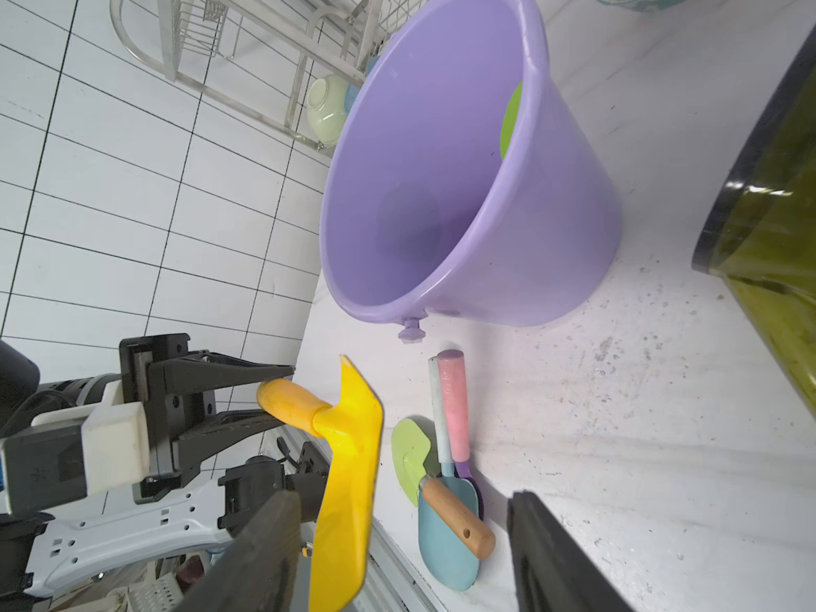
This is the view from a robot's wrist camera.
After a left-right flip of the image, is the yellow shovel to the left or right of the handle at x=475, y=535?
right
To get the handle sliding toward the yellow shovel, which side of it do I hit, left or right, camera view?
right
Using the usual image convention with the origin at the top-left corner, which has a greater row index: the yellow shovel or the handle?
the handle
